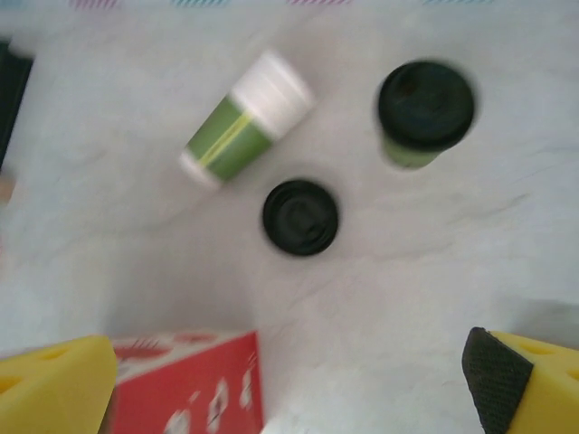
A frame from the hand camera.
Quick check: is the end effector to the right of the loose lid?

no

What's the sideways direction that gets the gripper in line with the coffee?

right

Along the gripper's pointing axis, does a displacement of 20 in bring the fingertips beyond the plane level with the loose lid?

yes

If someone slid the loose lid over to the coffee, would it travel up or down in the frame?

up

